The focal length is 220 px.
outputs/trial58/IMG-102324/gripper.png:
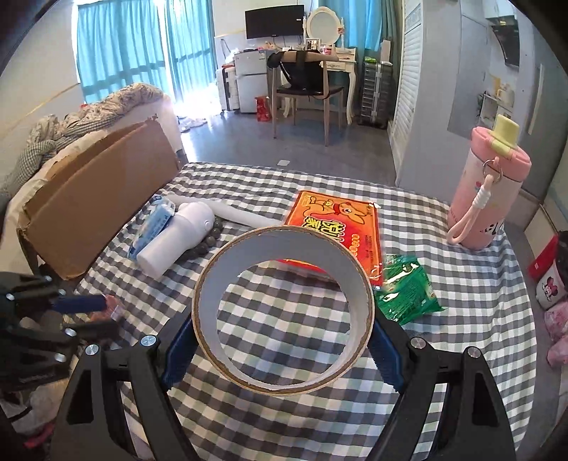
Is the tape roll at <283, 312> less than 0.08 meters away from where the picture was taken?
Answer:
nope
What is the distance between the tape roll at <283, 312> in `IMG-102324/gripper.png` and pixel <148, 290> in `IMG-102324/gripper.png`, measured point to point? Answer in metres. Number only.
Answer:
0.141
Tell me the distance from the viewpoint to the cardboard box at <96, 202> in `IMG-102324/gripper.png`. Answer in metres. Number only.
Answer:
0.207
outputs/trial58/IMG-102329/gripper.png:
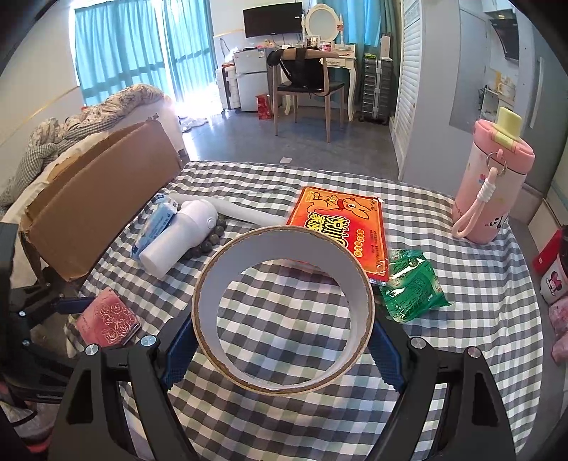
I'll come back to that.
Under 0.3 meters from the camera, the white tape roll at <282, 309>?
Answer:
yep
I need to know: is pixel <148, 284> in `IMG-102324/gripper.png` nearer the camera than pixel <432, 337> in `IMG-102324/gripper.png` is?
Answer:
nope
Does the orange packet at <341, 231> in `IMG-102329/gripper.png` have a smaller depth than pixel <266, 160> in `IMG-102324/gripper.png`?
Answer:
yep
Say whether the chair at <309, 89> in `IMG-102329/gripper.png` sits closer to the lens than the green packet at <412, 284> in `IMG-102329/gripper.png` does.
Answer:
nope
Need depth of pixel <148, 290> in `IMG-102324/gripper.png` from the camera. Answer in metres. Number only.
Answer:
0.192
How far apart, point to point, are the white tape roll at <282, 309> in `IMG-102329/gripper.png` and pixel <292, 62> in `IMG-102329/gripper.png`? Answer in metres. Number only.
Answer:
1.554
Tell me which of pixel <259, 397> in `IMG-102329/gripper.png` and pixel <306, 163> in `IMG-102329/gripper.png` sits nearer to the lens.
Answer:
pixel <259, 397> in `IMG-102329/gripper.png`
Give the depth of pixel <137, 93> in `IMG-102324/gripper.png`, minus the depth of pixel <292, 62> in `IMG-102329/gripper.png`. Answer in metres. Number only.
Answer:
-0.212
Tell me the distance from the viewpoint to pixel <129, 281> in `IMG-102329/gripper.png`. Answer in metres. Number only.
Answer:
0.199
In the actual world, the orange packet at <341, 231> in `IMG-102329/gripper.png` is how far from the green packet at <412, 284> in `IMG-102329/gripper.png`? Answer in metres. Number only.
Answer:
0.087
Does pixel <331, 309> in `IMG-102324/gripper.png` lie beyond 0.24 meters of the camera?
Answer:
nope
